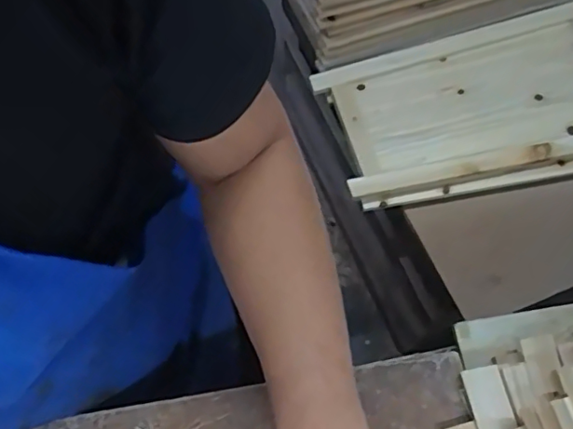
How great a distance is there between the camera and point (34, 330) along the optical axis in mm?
293

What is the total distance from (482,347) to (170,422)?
0.25m

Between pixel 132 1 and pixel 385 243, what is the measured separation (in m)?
0.79

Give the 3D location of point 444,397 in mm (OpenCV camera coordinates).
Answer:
(123, 142, 406)

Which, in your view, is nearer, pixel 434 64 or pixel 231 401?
pixel 231 401

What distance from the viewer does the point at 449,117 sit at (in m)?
0.84

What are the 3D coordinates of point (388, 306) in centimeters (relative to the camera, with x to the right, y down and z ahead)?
(20.0, 18.1, 104.6)

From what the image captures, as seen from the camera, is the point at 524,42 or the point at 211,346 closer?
the point at 211,346

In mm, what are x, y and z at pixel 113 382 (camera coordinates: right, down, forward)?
(-135, 132, 425)

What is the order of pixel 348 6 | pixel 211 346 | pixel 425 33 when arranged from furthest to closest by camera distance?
1. pixel 425 33
2. pixel 348 6
3. pixel 211 346

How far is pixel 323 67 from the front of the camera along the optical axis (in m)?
0.88

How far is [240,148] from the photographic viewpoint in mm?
351

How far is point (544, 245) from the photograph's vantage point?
77.1 cm

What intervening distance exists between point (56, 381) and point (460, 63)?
750mm

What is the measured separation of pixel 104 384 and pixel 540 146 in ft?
2.24

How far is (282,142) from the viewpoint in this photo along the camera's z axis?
381 millimetres

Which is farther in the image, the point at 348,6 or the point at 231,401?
the point at 348,6

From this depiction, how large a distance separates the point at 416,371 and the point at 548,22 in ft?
2.40

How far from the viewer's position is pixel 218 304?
20.18 inches

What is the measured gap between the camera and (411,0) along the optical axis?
81.9 cm

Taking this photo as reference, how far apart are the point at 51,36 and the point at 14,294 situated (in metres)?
0.13

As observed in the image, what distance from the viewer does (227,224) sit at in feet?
1.25

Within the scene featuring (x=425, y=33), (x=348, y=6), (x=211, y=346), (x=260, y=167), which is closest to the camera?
(x=260, y=167)
